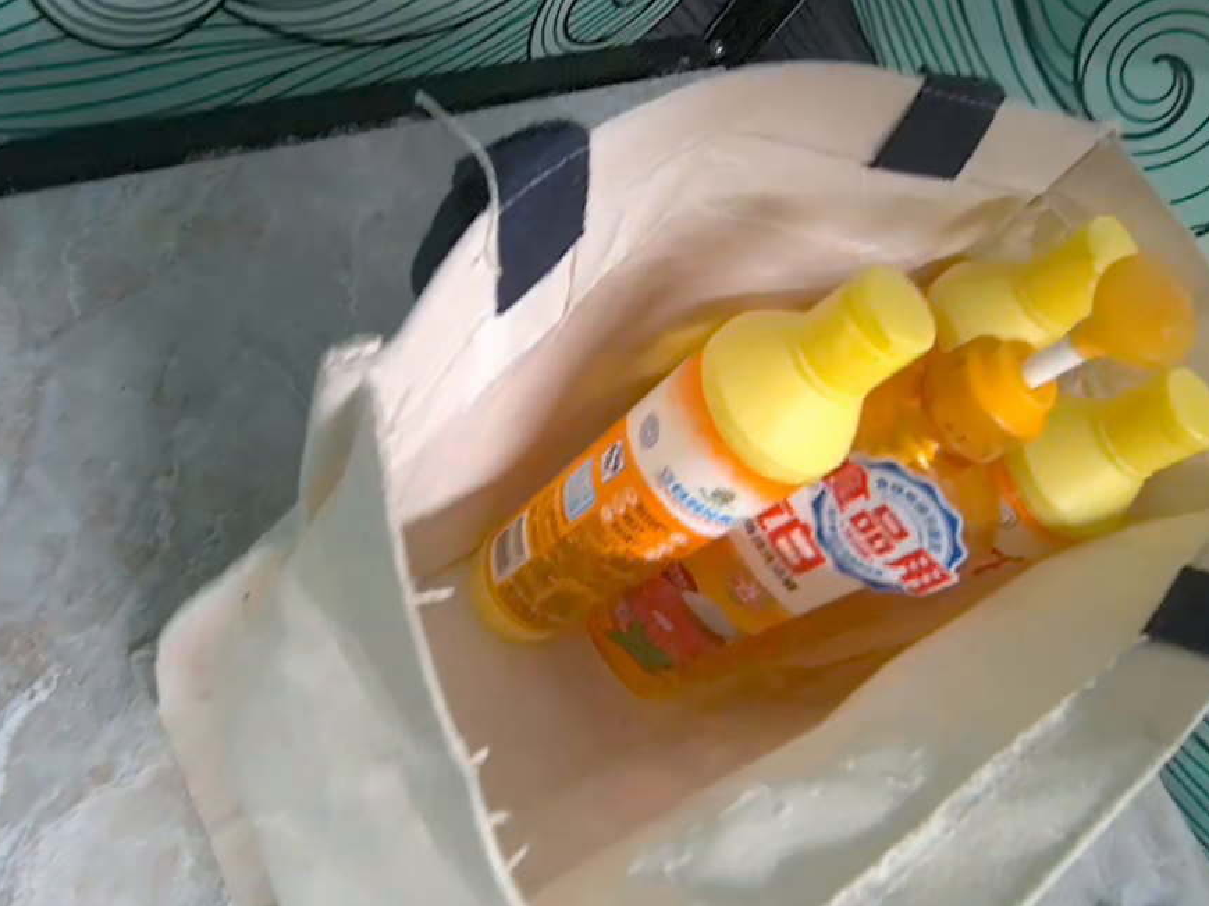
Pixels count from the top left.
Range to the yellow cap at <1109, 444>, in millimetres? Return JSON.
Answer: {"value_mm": 325}
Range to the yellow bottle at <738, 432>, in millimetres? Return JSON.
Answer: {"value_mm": 290}
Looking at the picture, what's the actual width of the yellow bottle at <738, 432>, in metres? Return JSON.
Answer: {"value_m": 0.051}
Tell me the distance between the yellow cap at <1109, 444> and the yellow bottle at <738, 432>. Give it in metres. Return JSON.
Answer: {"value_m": 0.144}
